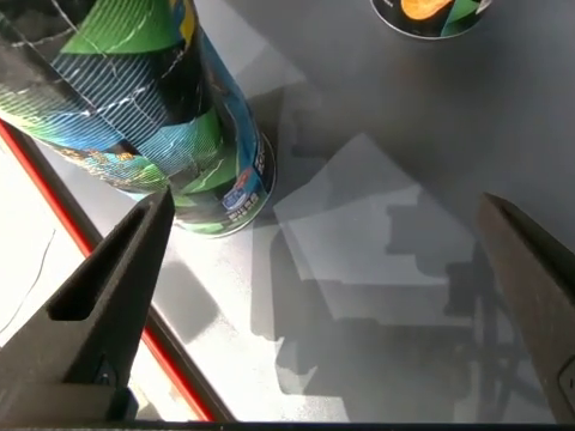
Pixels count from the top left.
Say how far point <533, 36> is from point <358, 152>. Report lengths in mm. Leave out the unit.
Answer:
126
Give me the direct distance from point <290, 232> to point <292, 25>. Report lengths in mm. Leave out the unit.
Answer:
132
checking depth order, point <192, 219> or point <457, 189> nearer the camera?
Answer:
point <192, 219>
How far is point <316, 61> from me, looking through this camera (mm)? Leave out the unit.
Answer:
234
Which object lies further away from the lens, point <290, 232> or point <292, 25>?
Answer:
point <292, 25>
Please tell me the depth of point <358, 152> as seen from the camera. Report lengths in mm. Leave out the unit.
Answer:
216
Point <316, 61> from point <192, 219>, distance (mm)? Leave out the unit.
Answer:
130
